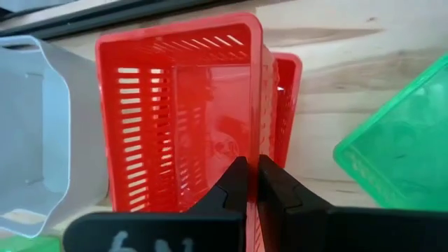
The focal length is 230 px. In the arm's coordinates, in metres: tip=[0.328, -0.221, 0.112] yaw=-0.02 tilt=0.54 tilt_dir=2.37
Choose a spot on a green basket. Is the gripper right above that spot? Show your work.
Green basket: at (390, 154)
Spot straight below the gripper: (286, 146)
Offset right in the picture ≈ 0.085 m
Offset up in the picture ≈ -0.004 m
Picture right, in the arm's axes = (cos(yaw), sin(yaw)) = (cos(-0.02), sin(-0.02)) = (1.000, -0.020)
Picture up, in the arm's axes = (-sin(yaw), cos(yaw)) = (0.020, 1.000)
Move = offset right × picture right + offset up × picture up = 0.085 × (1.000, -0.020) + (-0.004) × (0.020, 1.000) = (0.085, -0.006) m
New position = tip + move = (0.328, -0.221) + (0.085, -0.006) = (0.413, -0.227) m
Distance to move = √(0.085² + (-0.006)²) = 0.085 m
Lined up (within 0.02 m)? 0.085 ≥ 0.02, so no
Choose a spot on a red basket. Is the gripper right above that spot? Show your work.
Red basket: at (189, 79)
Spot straight below the gripper: (286, 146)
Offset right in the picture ≈ -0.060 m
Offset up in the picture ≈ 0.055 m
Picture right, in the arm's axes = (cos(yaw), sin(yaw)) = (cos(-0.02), sin(-0.02)) = (1.000, -0.020)
Picture up, in the arm's axes = (-sin(yaw), cos(yaw)) = (0.020, 1.000)
Move = offset right × picture right + offset up × picture up = -0.060 × (1.000, -0.020) + 0.055 × (0.020, 1.000) = (-0.059, 0.056) m
New position = tip + move = (0.328, -0.221) + (-0.059, 0.056) = (0.269, -0.165) m
Distance to move = √((-0.059)² + 0.056²) = 0.081 m
Lined up (within 0.02 m)? 0.081 ≥ 0.02, so no
